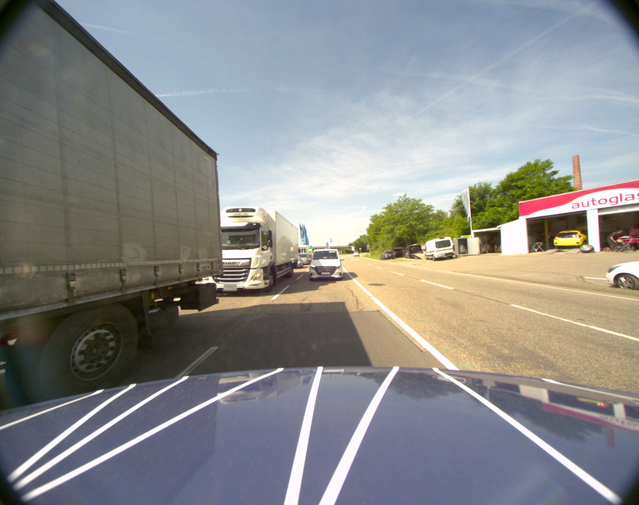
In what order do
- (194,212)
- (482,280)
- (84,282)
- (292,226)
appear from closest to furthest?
(84,282) → (194,212) → (482,280) → (292,226)

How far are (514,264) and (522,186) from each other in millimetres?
16367

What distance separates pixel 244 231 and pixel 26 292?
666cm

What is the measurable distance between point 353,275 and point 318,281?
14.0 ft

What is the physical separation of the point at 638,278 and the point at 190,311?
12.8 meters

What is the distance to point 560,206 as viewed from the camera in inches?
721

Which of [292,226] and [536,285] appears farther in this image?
[292,226]

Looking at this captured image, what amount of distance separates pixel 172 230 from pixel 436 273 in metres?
18.0

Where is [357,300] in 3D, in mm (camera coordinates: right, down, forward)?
(1344, 1644, 8197)

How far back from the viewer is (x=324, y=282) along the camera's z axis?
13.7m

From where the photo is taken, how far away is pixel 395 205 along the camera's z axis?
4282 centimetres

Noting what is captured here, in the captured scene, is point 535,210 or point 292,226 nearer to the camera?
point 292,226

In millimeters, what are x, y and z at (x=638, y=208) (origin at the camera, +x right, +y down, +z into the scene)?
(21486, -3137, 15172)

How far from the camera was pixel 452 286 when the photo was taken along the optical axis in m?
11.0

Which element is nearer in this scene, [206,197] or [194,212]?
[194,212]

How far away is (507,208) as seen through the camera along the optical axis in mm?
31125

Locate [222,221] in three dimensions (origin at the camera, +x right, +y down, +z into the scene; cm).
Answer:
(-417, -142, 951)

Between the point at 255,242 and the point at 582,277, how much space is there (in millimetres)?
15804

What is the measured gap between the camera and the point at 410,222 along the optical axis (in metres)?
43.8

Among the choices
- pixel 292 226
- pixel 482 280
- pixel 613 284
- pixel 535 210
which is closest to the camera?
pixel 613 284

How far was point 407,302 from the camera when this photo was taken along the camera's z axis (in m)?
7.63

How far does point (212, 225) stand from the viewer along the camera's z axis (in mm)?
5092

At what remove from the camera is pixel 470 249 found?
25.2 m
